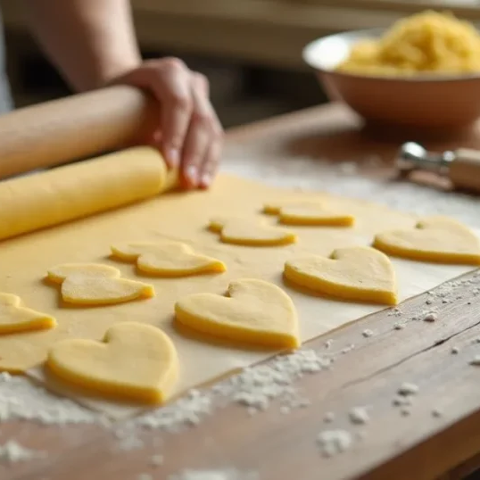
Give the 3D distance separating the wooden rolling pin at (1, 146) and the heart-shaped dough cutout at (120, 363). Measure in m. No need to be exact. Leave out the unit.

0.3

